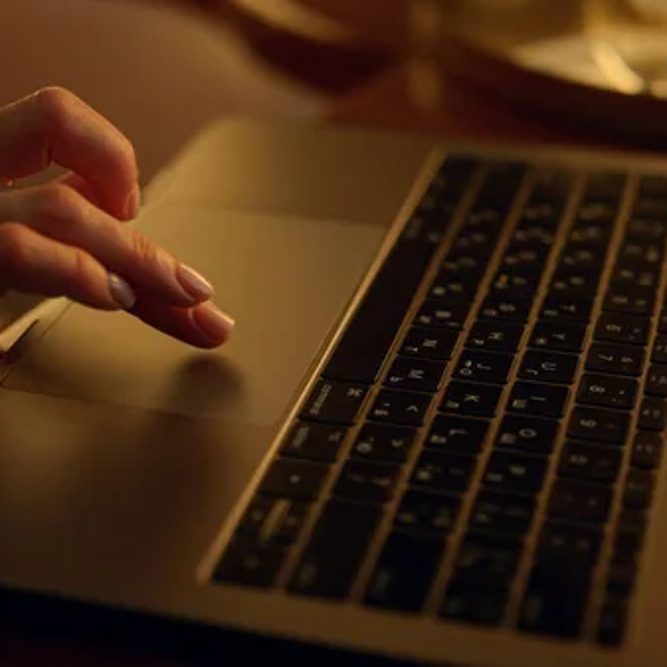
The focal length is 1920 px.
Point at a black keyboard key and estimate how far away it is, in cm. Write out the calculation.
Position in the image: (382, 311)
Endpoints: (343, 379), (438, 232)
Apparent span = √((438 − 343)² + (379 − 232)²) = 175 px
Physical span ≈ 8.3 cm
Distance from the camera = focal length × physical span / apparent span = 1920 × 8.3 / 175 = 91.1 cm
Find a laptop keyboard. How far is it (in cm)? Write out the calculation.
Position in the image: (491, 408)
Endpoints: (365, 602), (642, 175)
Apparent span = √((642 − 365)² + (602 − 175)²) = 509 px
Physical span ≈ 21.9 cm
Distance from the camera = focal length × physical span / apparent span = 1920 × 21.9 / 509 = 82.6 cm
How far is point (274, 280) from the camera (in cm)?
94.4
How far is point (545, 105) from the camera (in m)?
1.163
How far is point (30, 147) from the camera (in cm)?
90.9
